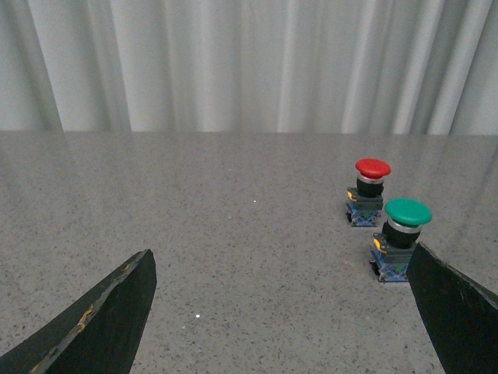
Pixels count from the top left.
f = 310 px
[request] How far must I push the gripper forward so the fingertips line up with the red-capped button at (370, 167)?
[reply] 9.2 in
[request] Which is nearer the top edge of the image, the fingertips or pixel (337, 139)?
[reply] pixel (337, 139)
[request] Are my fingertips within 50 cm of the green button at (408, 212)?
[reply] yes
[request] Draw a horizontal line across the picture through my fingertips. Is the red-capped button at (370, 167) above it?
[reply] yes
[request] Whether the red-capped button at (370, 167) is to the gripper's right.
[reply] yes
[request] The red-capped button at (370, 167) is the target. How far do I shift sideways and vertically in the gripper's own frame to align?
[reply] 5.0 in right and 3.2 in down
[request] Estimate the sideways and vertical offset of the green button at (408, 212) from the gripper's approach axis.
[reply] 5.2 in right and 3.2 in down
